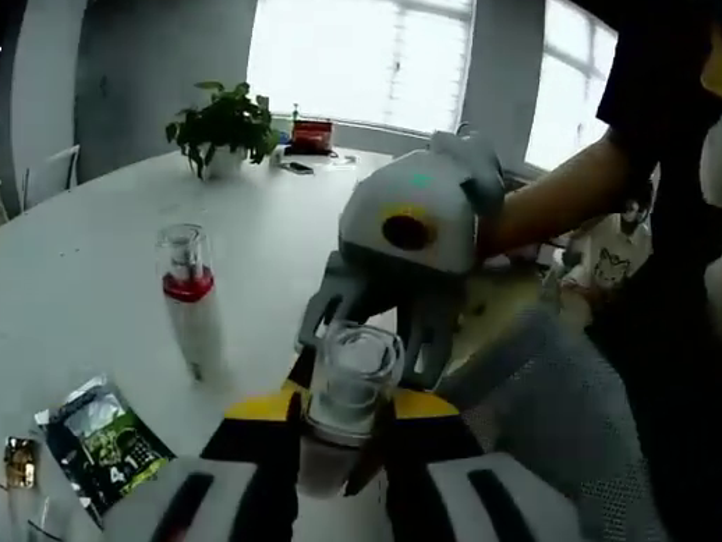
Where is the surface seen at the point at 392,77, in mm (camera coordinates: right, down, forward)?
(274, -1527, 1963)

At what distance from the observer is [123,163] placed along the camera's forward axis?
2194 millimetres

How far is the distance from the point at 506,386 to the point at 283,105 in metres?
2.508

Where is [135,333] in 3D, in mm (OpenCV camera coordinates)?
(-279, 83, 283)

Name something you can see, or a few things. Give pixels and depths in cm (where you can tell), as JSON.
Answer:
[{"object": "white table", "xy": [43, 272]}, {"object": "potted plant", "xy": [225, 126], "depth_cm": 74.7}, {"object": "green sachet", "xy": [108, 436]}]

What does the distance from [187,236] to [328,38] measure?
7.994 feet

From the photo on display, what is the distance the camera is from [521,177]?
2.238m

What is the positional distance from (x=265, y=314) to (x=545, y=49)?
9.527ft

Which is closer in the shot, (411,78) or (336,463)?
(336,463)

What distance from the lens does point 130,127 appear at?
201.0 centimetres

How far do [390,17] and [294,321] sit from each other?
8.116ft

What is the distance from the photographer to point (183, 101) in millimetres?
1962

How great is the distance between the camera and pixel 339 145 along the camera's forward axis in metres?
2.230

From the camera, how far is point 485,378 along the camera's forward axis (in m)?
0.255

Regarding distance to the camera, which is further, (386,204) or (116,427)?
(116,427)

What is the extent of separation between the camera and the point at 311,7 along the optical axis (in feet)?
5.409

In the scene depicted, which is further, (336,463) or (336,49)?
(336,49)

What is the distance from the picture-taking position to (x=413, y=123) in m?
2.155
